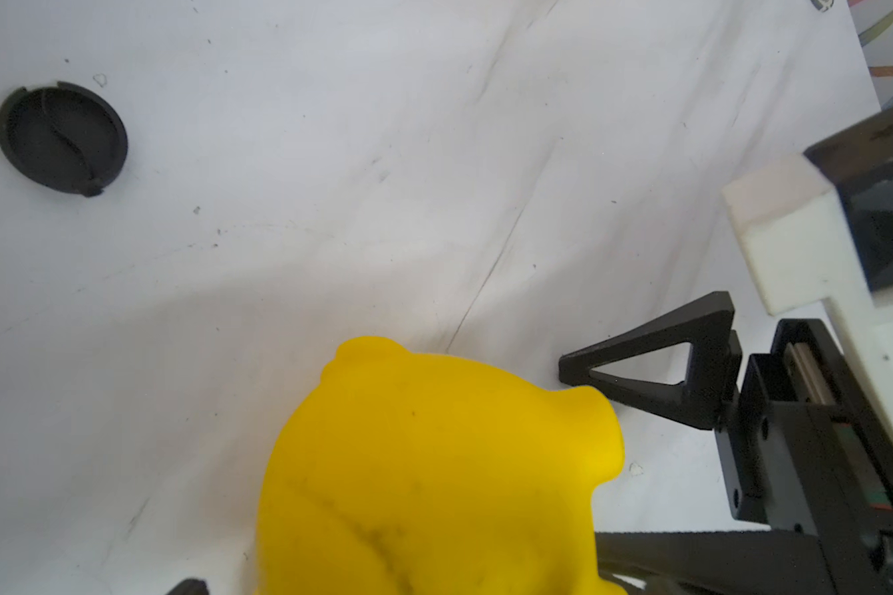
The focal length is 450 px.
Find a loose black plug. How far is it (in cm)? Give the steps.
Location: (63, 138)
Edge pixels: (40, 184), (83, 88)
Apparent size = sqrt((83 - 40)^2 + (184 - 88)^2) = 105 px
True size ≈ 3.5 cm
Depth = focal length * true size / apparent size = 450 * 3.5 / 105 = 15.0 cm
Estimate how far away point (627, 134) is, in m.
0.276
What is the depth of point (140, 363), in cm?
15.9
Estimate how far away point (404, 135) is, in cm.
21.2
